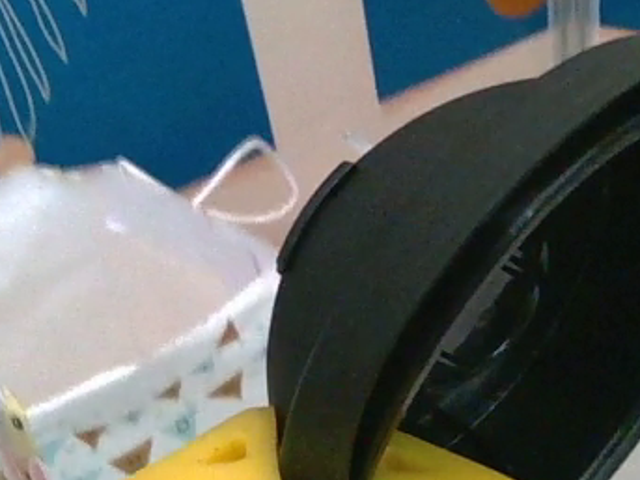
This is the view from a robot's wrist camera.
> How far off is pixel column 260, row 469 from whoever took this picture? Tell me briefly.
Pixel column 260, row 469 sits 80 millimetres from the camera.
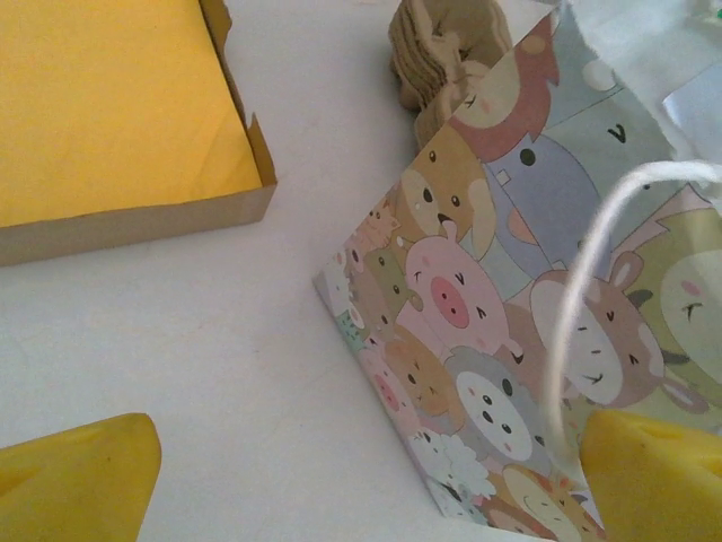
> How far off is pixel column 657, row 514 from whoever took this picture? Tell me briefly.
Pixel column 657, row 514 sits 71 millimetres from the camera.
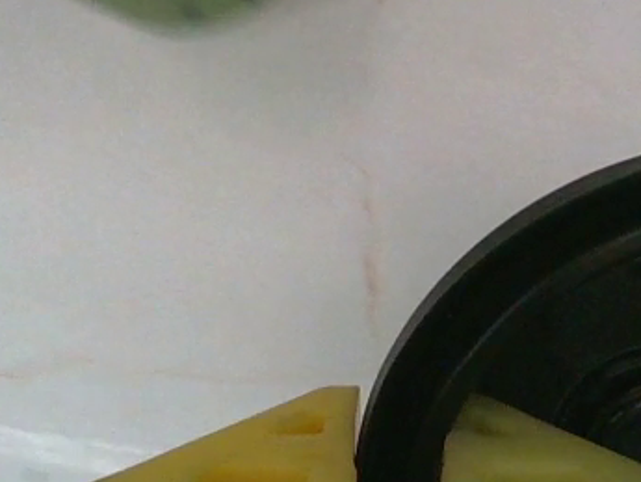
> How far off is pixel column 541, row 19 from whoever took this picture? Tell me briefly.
Pixel column 541, row 19 sits 181 millimetres from the camera.
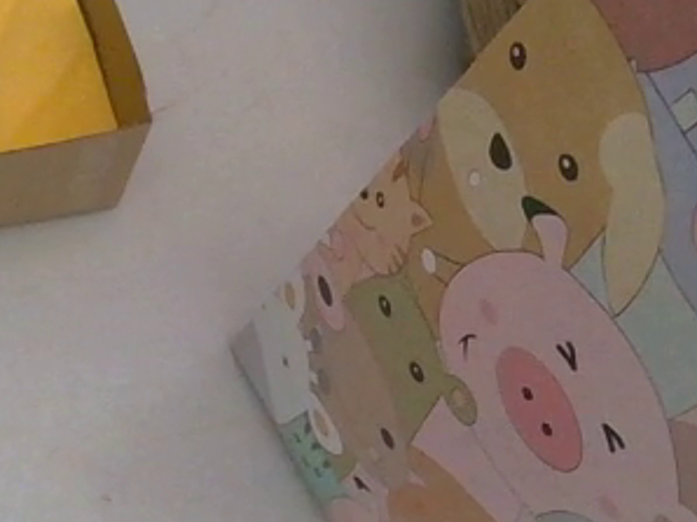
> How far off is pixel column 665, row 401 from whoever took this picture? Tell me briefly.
Pixel column 665, row 401 sits 168 millimetres from the camera.
